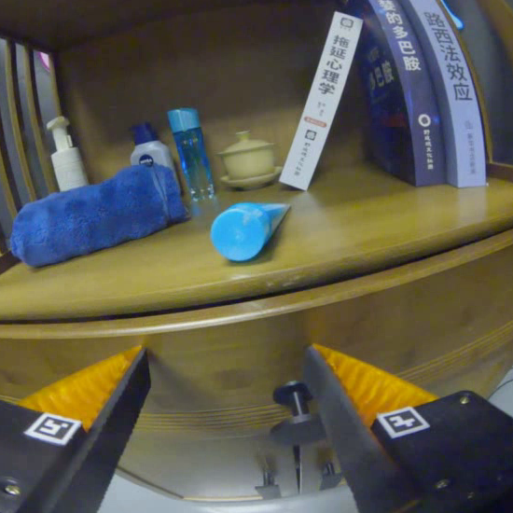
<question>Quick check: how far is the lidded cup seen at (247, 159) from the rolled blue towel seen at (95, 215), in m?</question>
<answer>0.21</answer>
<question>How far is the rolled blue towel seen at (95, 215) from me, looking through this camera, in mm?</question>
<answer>248</answer>
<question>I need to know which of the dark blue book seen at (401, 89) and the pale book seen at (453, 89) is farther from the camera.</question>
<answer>dark blue book</answer>
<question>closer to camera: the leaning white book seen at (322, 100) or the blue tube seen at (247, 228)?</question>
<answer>blue tube</answer>
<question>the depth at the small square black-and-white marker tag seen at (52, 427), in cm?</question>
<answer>6</answer>
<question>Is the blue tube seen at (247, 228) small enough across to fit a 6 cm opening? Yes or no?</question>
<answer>Yes.</answer>
